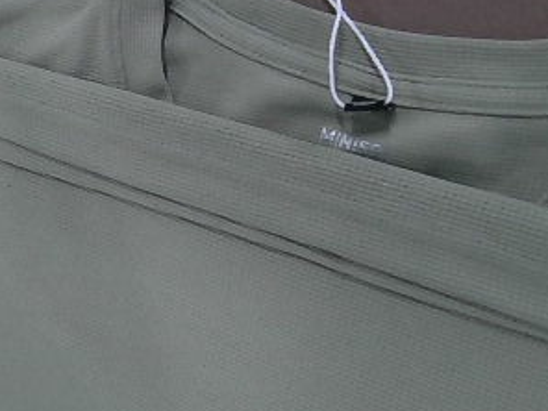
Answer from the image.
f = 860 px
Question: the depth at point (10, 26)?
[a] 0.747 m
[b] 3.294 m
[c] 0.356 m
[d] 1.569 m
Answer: c

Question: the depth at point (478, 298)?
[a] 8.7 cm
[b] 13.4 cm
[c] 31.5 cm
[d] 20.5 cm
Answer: c

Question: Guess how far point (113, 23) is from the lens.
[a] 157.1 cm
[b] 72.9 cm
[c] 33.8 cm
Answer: c

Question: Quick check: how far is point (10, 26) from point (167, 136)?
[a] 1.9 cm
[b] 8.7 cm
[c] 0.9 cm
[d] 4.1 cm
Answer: b

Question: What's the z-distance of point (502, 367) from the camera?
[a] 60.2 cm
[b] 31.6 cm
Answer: b

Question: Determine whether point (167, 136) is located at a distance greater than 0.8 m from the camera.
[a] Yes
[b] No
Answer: b

